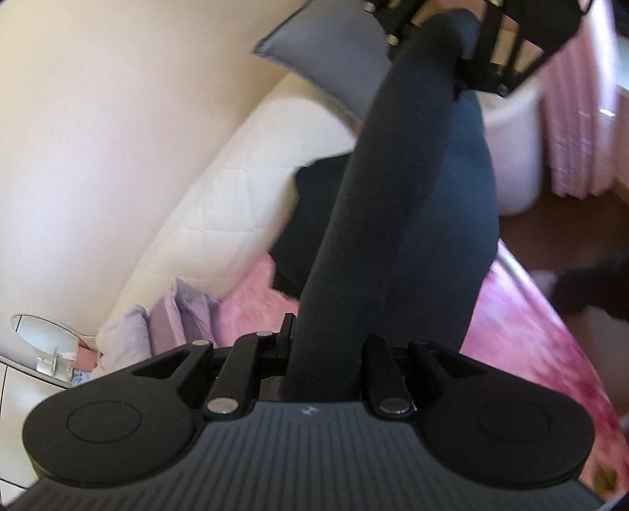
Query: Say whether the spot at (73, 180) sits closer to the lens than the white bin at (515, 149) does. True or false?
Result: false
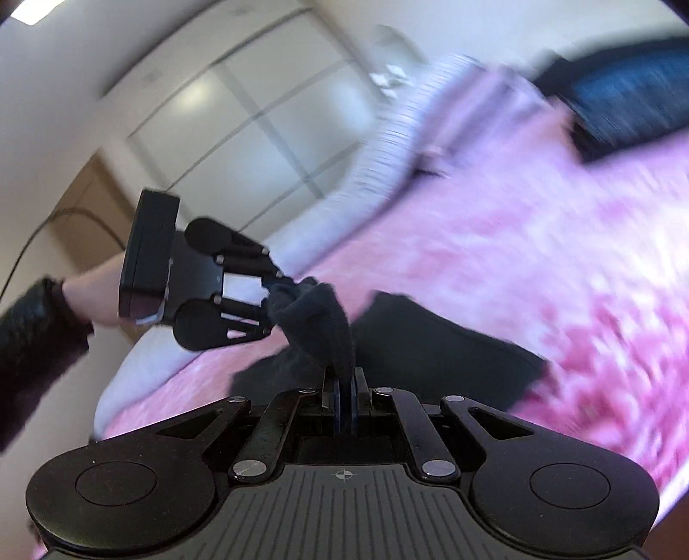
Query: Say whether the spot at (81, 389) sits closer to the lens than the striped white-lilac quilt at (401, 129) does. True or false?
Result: false
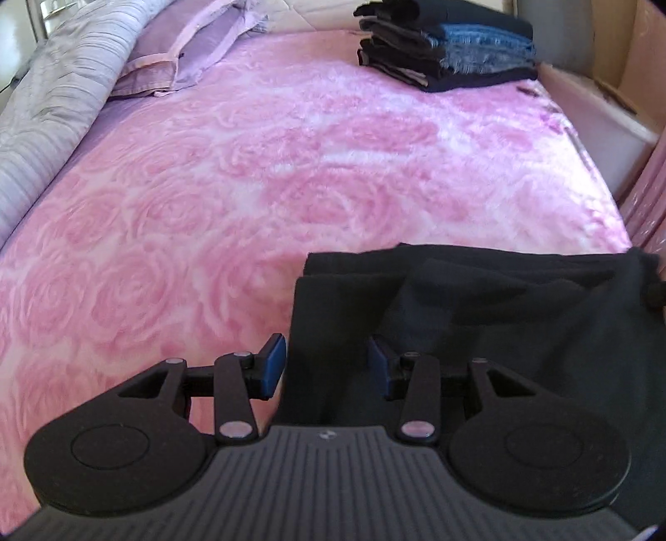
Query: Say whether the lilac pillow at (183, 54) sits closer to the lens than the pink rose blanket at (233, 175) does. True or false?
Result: false
